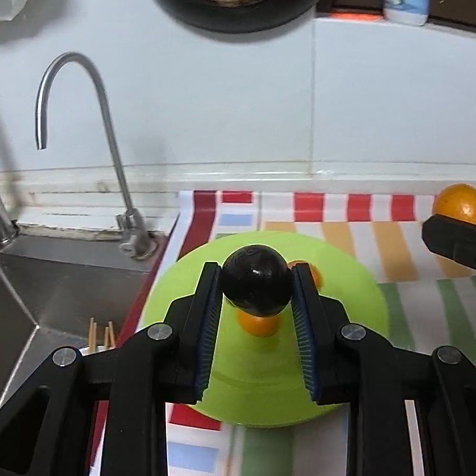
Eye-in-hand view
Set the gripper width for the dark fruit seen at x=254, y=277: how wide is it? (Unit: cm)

2.8 cm.

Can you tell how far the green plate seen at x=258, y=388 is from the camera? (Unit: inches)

8.6 in.

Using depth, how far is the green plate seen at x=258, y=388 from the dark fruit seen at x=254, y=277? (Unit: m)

0.168 m.

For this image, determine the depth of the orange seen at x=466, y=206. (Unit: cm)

12.5 cm.

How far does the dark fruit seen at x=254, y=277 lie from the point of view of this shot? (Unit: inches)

4.2 in.

